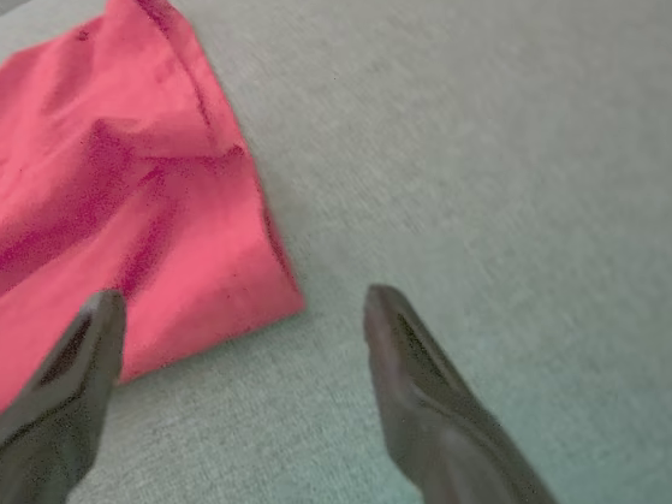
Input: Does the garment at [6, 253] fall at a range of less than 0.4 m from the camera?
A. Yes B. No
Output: A. Yes
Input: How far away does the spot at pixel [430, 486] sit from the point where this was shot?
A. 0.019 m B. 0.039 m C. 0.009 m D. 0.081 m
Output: D. 0.081 m
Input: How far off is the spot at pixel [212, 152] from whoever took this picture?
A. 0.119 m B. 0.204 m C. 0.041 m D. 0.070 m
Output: B. 0.204 m
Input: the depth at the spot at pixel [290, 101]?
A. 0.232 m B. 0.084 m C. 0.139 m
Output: A. 0.232 m
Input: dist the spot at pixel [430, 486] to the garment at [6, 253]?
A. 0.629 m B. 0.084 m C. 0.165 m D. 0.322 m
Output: C. 0.165 m
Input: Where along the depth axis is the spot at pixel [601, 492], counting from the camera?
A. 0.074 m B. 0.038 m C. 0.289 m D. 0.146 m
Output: D. 0.146 m
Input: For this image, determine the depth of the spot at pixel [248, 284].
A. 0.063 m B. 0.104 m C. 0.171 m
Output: C. 0.171 m
